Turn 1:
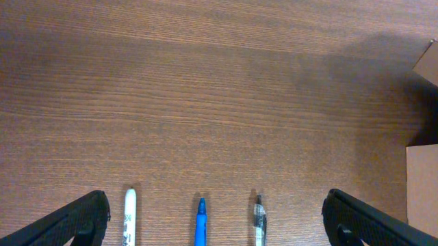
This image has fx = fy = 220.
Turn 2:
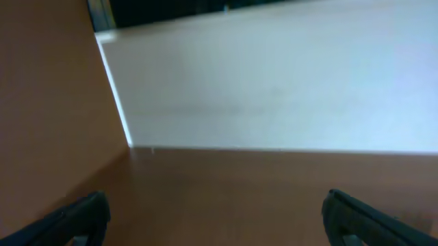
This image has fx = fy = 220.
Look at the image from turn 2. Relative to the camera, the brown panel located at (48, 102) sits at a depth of 20.5 inches.
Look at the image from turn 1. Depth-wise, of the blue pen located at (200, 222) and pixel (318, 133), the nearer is the blue pen located at (200, 222).
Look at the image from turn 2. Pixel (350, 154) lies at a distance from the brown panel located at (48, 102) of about 30.1 inches.
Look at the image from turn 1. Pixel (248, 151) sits 10.3 inches from the camera.
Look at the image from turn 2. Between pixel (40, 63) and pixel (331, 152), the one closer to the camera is pixel (40, 63).
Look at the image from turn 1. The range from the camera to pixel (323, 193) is 10.3 inches.
